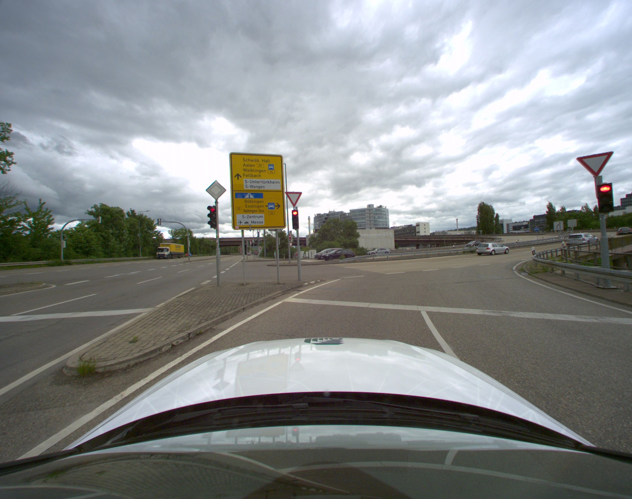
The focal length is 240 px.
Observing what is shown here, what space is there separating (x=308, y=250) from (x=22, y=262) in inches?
1640

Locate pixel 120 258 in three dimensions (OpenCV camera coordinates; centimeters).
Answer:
(-3777, 203, 4465)

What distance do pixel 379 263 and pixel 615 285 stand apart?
1556cm

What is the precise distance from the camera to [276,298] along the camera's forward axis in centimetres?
741

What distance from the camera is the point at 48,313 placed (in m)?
6.10

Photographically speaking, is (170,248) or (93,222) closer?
(93,222)

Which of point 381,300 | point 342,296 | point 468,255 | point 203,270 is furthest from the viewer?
point 468,255

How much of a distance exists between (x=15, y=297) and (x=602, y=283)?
20.0 metres

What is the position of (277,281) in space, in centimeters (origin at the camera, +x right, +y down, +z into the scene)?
(-200, 152, 1099)

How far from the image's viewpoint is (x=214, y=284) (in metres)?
10.7

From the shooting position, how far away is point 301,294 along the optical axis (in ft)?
25.7

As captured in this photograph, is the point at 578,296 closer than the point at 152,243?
Yes

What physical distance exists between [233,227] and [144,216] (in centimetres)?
6062

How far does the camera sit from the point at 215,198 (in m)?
10.1

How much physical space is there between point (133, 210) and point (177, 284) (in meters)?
54.4

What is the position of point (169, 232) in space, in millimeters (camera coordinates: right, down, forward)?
(-49819, -5145, 78174)

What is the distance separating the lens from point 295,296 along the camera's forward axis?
7529mm

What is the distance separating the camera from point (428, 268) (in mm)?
16400

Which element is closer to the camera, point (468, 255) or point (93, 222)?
point (468, 255)

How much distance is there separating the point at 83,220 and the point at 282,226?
125 ft

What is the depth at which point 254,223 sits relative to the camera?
1015 cm

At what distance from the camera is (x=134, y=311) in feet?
20.0

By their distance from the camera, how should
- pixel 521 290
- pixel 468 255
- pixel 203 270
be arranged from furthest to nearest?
pixel 468 255 > pixel 203 270 > pixel 521 290
